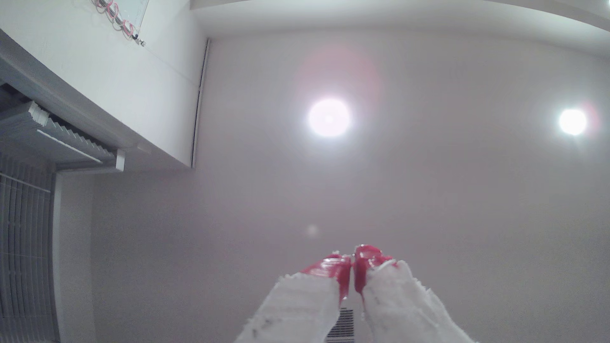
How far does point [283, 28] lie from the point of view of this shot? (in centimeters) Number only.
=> 130.7
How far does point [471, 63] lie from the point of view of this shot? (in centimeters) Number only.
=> 124.3
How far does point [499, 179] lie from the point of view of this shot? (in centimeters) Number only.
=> 115.3
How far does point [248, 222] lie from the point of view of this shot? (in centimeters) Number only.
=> 121.5
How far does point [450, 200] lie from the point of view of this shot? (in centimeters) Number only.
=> 116.0
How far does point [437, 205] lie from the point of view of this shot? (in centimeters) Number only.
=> 116.2
